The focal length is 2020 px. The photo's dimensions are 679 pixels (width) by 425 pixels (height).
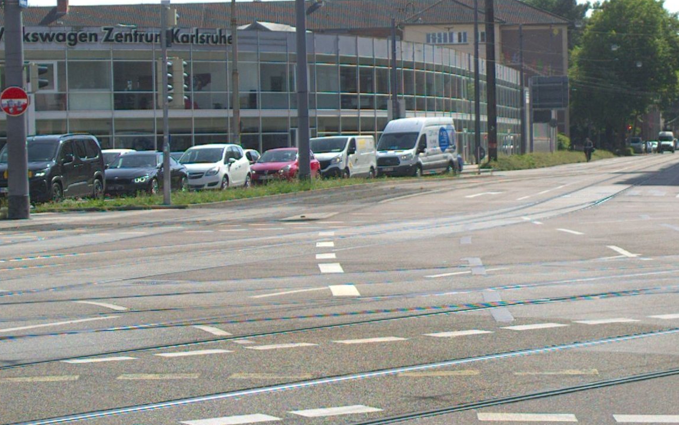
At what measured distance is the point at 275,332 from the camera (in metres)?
15.4

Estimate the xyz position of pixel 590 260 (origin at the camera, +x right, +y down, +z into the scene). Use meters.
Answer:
(3.00, 0.56, 24.15)

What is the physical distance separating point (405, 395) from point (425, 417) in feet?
3.10

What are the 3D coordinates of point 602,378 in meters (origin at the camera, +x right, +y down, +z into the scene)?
(1.56, 0.97, 12.05)

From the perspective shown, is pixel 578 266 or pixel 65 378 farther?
pixel 578 266

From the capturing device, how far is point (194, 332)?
50.5ft

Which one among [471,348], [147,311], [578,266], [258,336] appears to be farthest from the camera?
[578,266]

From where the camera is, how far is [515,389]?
11.5 metres

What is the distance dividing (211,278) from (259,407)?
10986 millimetres

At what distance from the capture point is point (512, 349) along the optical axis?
13.9 metres

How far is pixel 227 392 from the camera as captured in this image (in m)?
11.7

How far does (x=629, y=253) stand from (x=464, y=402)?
564 inches

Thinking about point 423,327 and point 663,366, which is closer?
point 663,366

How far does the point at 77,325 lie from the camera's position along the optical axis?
53.8 feet

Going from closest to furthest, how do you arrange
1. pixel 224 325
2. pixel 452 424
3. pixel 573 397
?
1. pixel 452 424
2. pixel 573 397
3. pixel 224 325

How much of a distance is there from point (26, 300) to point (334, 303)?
3.15 m

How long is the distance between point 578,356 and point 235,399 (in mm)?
2817

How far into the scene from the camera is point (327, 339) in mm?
14778

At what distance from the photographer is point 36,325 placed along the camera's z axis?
1643 centimetres

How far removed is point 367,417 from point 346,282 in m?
10.5

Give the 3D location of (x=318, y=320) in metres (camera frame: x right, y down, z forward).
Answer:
(-0.17, 0.88, 16.56)

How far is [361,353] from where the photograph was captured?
541 inches

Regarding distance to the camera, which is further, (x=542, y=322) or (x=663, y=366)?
(x=542, y=322)
